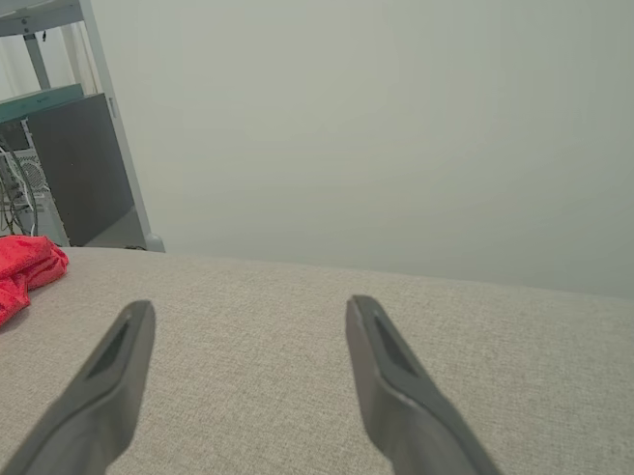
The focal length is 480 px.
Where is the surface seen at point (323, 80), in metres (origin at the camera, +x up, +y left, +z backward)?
(0.208, -0.006, -0.665)

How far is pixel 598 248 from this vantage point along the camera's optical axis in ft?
2.019

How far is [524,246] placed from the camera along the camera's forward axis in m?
0.649

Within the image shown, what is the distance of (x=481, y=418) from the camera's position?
0.783 ft

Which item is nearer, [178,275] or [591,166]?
[178,275]

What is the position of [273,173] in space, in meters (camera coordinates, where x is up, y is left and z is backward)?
(0.097, 0.068, -0.751)

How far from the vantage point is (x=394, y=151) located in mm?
666

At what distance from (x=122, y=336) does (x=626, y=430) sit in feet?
0.776

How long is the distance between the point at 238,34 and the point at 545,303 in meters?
0.541

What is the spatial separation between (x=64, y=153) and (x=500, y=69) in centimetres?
140.4

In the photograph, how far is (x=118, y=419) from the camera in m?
0.075

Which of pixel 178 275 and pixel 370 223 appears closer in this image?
pixel 178 275

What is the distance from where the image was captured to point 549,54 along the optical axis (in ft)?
1.837

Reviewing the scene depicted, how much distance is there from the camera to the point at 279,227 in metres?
0.787

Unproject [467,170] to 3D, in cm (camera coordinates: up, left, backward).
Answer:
(8.1, -18.4, -64.0)

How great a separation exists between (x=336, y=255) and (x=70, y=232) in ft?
3.829

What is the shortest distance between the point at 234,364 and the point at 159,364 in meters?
0.050

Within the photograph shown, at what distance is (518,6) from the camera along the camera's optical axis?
55.3 cm

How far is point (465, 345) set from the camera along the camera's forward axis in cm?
30.0

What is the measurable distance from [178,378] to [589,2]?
0.538 meters

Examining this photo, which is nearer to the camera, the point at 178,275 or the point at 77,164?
the point at 178,275

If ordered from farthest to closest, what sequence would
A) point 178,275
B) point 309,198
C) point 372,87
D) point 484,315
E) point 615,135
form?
point 309,198, point 372,87, point 615,135, point 178,275, point 484,315

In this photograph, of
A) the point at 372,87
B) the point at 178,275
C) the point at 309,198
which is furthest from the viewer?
the point at 309,198
